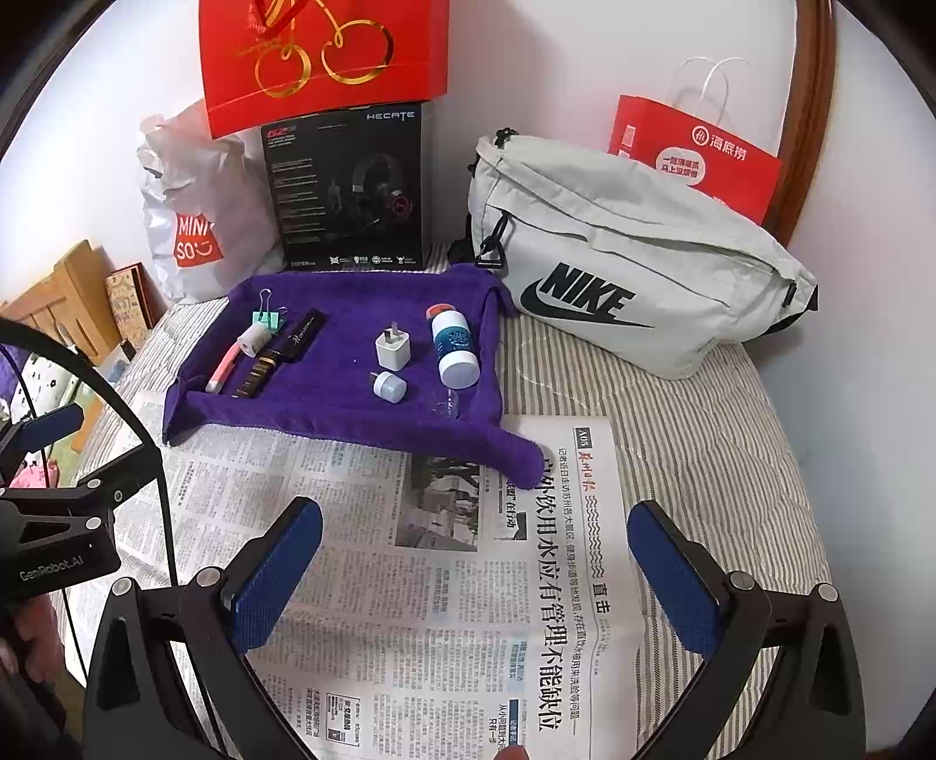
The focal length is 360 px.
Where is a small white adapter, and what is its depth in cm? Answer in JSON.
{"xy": [391, 344], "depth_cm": 32.8}
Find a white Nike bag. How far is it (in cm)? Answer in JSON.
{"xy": [602, 249], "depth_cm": 31.6}
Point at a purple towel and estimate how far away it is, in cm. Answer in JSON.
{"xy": [352, 299], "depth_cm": 40.9}
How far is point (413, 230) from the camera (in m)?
0.426
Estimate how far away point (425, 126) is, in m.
0.335
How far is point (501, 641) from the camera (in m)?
0.194
